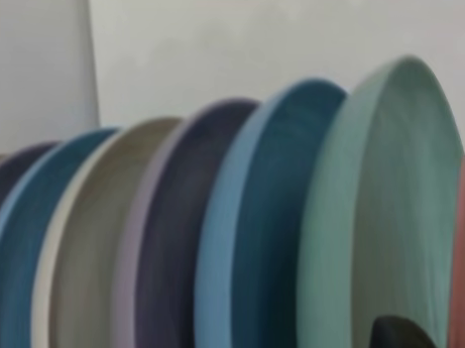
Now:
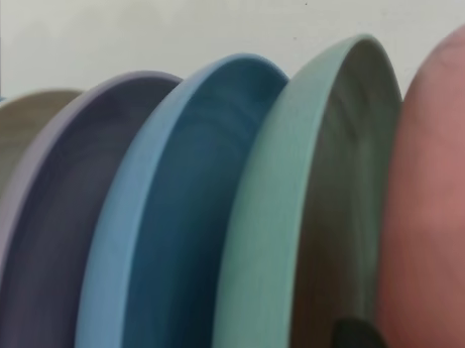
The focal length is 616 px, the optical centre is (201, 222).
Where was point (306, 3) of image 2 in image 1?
[363, 20]
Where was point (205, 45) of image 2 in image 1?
[274, 64]
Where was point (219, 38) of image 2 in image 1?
[286, 57]
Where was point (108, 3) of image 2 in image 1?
[187, 34]
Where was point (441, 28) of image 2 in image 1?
out of view
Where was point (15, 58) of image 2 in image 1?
[110, 87]
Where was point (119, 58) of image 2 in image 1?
[199, 81]
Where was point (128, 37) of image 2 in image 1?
[206, 62]
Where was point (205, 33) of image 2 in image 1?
[274, 53]
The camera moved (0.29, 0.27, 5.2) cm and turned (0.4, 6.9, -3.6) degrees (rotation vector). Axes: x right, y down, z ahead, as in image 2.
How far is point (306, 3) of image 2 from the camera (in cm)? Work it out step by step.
Match in image 1: (363, 20)
Lens distortion: small
With the camera's turn undone = (363, 20) rotated by (-0.4, -6.9, 3.6) degrees = (297, 38)
Parallax in y = 38 − 3 = 35 px
Pixels from centre = 38 − 222 = -184 px
Depth = (focal length × move down − pixels from centre × move ahead) ÷ parallax = (616 × 0.27 − (-184) × 5.2) ÷ 35 = (166.32 − (-956.8)) ÷ 35 = 1123.12 ÷ 35 = 32.1 cm
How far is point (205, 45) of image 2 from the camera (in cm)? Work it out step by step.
Match in image 1: (274, 64)
Lens distortion: small
With the camera's turn undone = (274, 64) rotated by (-0.4, -6.9, 3.6) degrees = (209, 72)
Parallax in y = 72 − 45 = 27 px
Pixels from centre = 72 − 222 = -150 px
Depth = (focal length × move down − pixels from centre × move ahead) ÷ parallax = (616 × 0.27 − (-150) × 5.2) ÷ 27 = (166.32 − (-780)) ÷ 27 = 946.32 ÷ 27 = 35.0 cm
